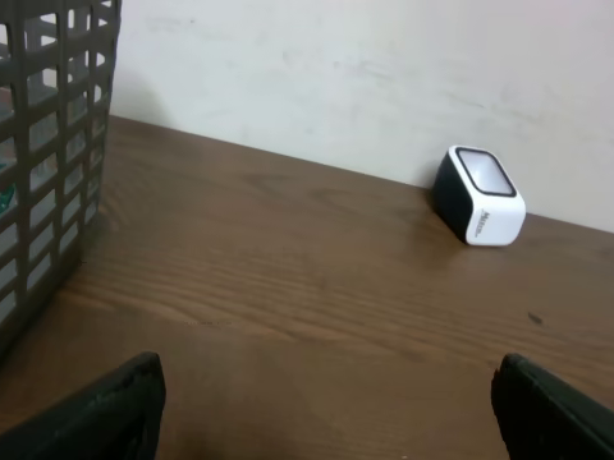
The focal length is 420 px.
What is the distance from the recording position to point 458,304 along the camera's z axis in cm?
40.6

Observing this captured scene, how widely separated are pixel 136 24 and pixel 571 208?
69.7 cm

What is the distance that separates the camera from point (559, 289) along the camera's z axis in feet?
1.575

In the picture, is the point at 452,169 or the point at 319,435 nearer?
the point at 319,435

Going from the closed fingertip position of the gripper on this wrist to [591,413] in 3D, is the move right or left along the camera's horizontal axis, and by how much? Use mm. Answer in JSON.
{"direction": "right", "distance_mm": 41}

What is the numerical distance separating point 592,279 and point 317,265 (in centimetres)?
37.9

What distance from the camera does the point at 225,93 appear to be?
0.576 metres

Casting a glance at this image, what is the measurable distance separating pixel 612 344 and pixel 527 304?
0.295 ft

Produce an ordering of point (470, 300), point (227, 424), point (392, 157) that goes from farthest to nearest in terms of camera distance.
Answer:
point (392, 157) > point (470, 300) > point (227, 424)

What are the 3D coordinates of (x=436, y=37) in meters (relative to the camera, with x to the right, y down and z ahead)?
(0.169, -0.251, 0.530)

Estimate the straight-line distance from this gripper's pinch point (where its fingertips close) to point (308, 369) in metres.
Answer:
0.216

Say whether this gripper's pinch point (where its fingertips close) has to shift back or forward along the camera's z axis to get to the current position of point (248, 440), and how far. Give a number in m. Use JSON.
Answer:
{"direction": "forward", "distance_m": 0.153}

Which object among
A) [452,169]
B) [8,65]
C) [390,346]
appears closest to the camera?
[8,65]

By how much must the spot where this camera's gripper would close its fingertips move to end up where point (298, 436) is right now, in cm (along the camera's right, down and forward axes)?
(-0.9, 9.4, 16.2)

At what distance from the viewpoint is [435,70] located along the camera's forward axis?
55.0 centimetres

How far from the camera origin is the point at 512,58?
0.539m

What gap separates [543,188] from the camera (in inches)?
25.06

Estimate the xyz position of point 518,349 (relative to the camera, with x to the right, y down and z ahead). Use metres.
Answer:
(0.195, 0.110, 0.372)

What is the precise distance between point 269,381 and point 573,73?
0.567m

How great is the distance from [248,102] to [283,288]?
0.316 meters

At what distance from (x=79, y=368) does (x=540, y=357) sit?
37.3cm

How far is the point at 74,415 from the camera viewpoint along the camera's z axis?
0.218ft

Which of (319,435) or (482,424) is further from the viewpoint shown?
(482,424)

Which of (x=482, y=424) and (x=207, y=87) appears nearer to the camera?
(x=482, y=424)

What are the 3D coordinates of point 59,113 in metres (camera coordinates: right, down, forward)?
(-0.128, -0.061, 0.221)

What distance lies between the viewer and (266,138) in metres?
0.606

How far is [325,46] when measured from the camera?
1.774 ft
